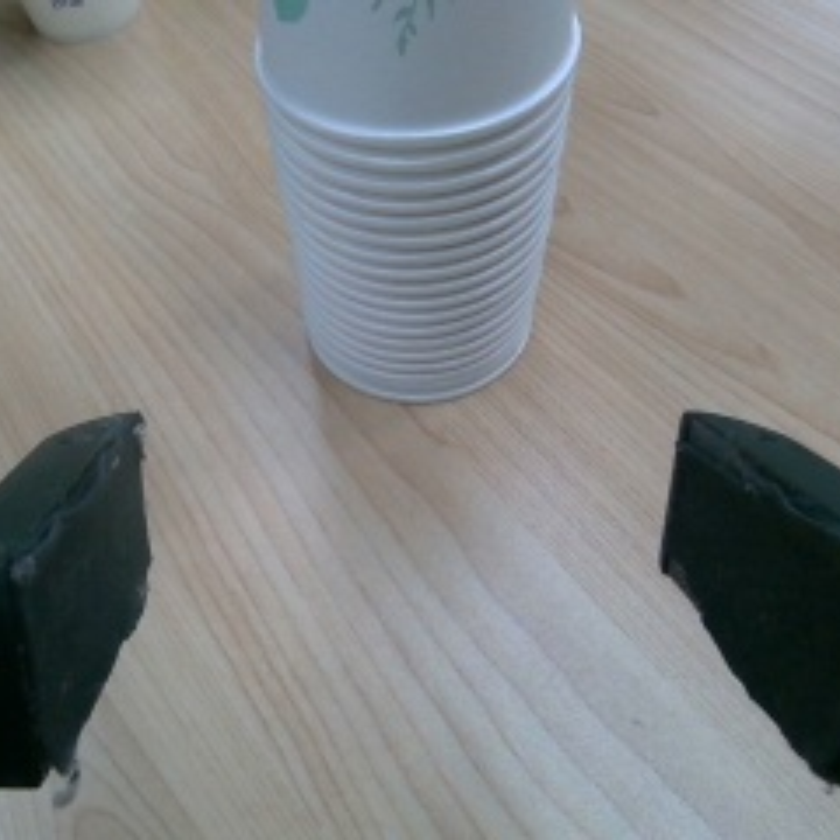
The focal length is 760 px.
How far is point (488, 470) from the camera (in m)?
0.216
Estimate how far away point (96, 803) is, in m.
0.178
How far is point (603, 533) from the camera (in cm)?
20.3
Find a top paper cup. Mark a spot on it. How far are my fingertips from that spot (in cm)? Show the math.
Where the fingertips would meet: at (405, 463), depth: about 11.2 cm
Top paper cup: at (386, 68), depth: about 14.2 cm
Ahead = object depth - fingertip depth = 14.2 - 11.2 = 3.0 cm
Right of the fingertips: about -0.1 cm
Down from the fingertips: about -7.2 cm
Total distance = sqrt(ahead^2 + right^2 + down^2) = sqrt(3.0^2 + (-0.1)^2 + (-7.2)^2) = 7.8 cm
